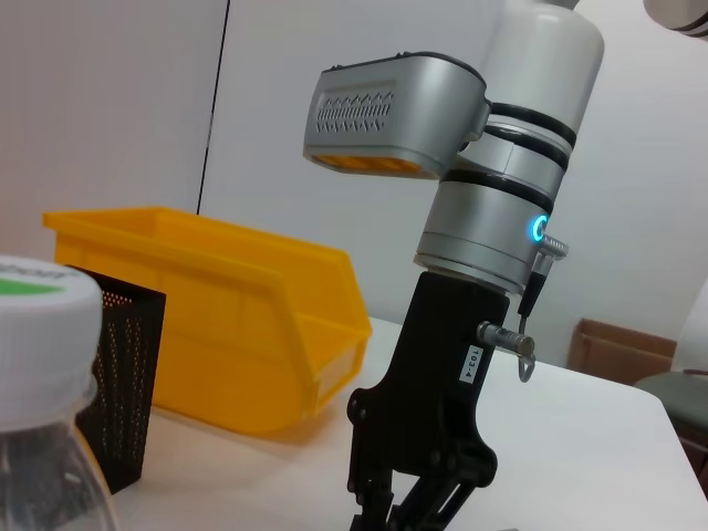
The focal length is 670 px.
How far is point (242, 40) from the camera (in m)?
0.856
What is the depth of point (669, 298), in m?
2.476
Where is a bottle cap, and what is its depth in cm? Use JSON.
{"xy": [33, 321], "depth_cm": 9.8}
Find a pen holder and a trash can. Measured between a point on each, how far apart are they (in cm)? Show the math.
Pen holder: pixel (127, 371), depth ~ 35.2 cm
Trash can: pixel (222, 321), depth ~ 45.0 cm
Offset across the image ~ 3.6 cm
Depth offset = 45.0 - 35.2 = 9.8 cm
Total distance = sqrt(offset across the image**2 + depth offset**2) = sqrt(3.6**2 + 9.8**2) = 10.4 cm
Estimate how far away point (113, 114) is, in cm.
68.9
